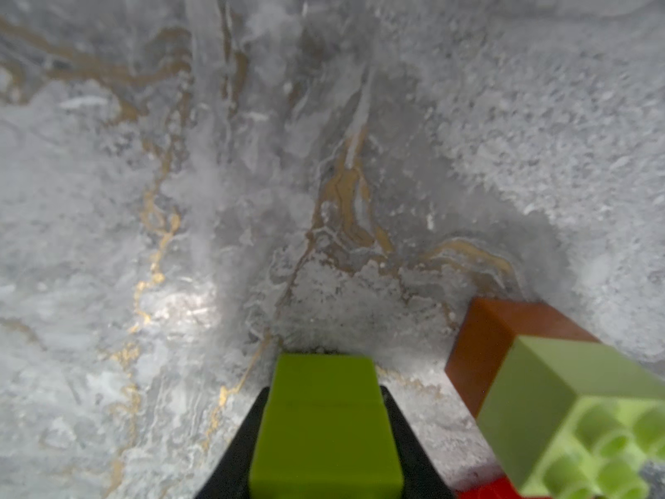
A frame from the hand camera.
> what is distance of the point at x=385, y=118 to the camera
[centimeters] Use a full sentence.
The z-distance from the camera to the point at x=385, y=118 is 7.2 cm.
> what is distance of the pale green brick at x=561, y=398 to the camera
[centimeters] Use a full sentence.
The z-distance from the camera to the pale green brick at x=561, y=398 is 6.7 cm.
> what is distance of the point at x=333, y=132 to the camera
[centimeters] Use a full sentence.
The z-distance from the camera to the point at x=333, y=132 is 7.1 cm.
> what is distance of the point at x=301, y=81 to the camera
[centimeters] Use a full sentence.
The z-distance from the camera to the point at x=301, y=81 is 6.6 cm.
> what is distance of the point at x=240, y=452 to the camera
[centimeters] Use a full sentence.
The z-distance from the camera to the point at x=240, y=452 is 6.7 cm.
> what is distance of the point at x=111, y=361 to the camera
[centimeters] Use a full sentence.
The z-distance from the camera to the point at x=111, y=361 is 8.5 cm.
